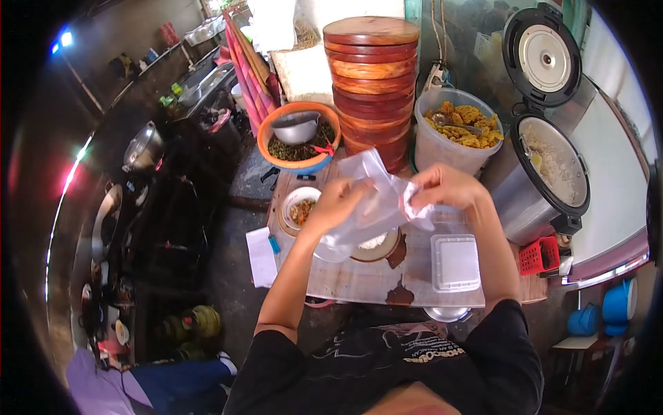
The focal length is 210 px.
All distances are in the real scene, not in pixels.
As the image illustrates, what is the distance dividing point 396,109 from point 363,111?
92mm

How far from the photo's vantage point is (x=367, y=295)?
625 mm

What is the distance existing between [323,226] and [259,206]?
1594 millimetres

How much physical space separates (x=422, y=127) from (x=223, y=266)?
1654mm

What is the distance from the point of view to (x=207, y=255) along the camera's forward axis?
58.52 inches

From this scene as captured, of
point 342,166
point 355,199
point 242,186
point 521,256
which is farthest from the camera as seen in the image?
point 242,186

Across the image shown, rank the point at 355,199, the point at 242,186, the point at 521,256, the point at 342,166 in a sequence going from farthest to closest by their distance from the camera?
the point at 242,186 > the point at 521,256 > the point at 342,166 > the point at 355,199

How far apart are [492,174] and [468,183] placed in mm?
456

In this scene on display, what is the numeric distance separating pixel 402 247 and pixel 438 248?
12.4 centimetres

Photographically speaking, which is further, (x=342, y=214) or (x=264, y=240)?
(x=264, y=240)

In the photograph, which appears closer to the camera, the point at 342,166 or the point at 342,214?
the point at 342,214

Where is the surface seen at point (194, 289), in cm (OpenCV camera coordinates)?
(-120.6, 64.5, 140.1)

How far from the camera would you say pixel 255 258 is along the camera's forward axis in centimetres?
73.7

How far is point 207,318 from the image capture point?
45.97 inches

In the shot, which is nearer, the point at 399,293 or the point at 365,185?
the point at 365,185

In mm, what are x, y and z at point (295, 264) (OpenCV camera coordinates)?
(-69, 84, 331)

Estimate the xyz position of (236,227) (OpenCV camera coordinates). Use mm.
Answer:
(-869, 131, 1683)

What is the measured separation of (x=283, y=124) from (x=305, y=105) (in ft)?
0.394

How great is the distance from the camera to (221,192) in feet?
5.696

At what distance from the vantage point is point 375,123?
0.557 metres

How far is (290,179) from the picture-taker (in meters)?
0.854

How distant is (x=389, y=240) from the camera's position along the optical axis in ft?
2.236

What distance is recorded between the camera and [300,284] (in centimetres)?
34.7
